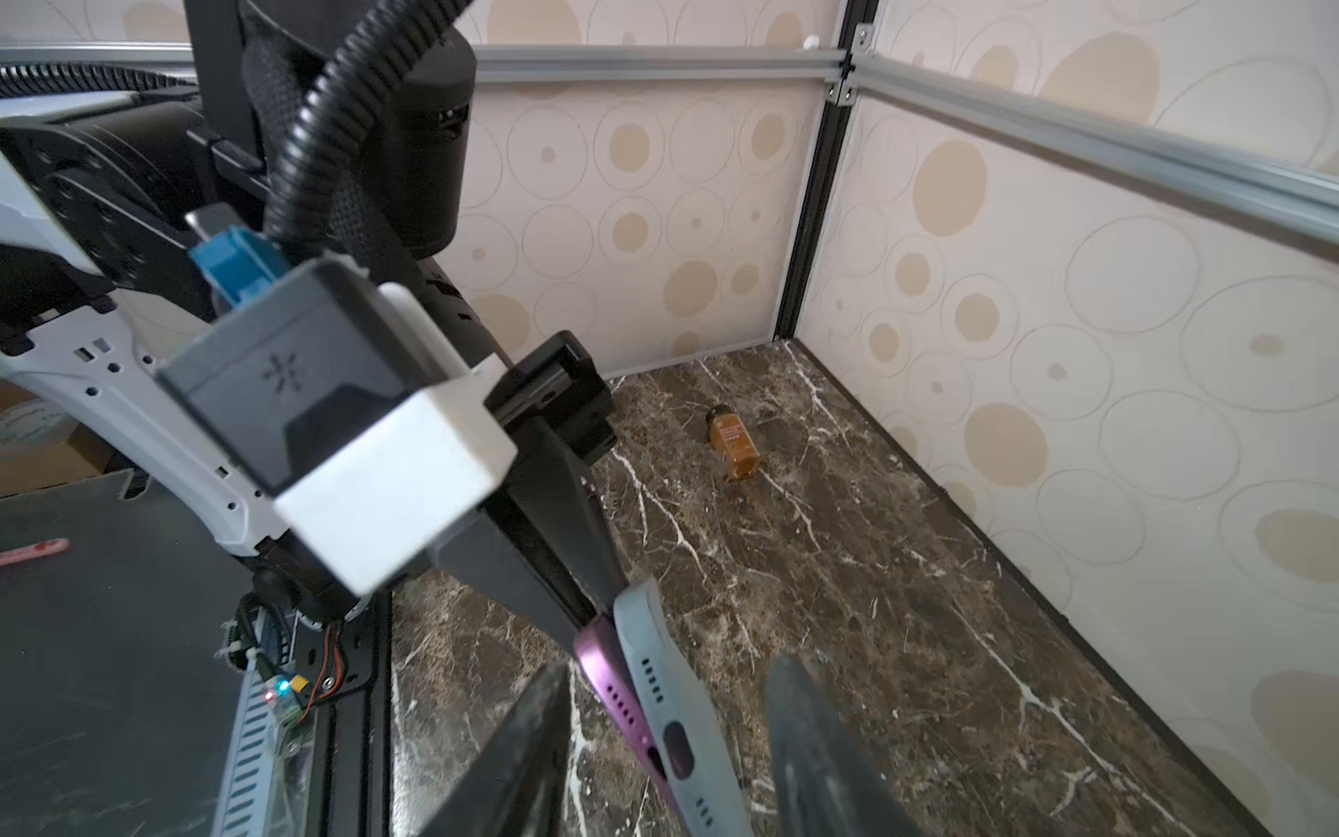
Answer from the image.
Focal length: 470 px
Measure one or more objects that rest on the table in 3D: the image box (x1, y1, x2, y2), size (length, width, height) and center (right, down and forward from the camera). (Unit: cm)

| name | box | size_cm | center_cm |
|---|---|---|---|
| small orange bottle | [706, 404, 761, 481] | [9.6, 4.5, 4.4] | [8.6, 3.7, 68.2] |

